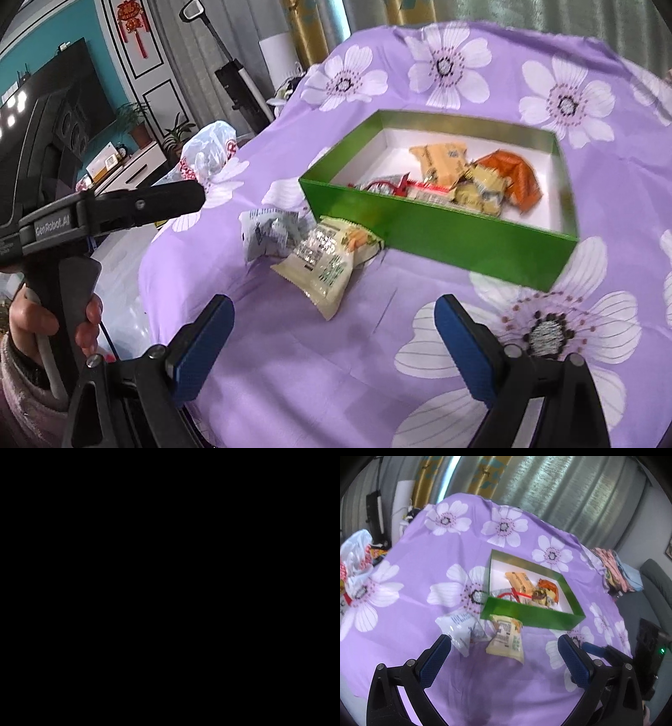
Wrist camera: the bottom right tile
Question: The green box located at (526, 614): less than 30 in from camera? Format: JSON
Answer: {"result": true}

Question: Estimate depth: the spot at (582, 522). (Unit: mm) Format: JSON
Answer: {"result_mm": 888}

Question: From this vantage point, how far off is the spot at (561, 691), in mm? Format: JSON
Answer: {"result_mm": 193}

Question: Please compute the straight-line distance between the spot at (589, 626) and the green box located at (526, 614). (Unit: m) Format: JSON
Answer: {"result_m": 0.320}

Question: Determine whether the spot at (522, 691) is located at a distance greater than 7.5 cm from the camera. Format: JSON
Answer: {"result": true}

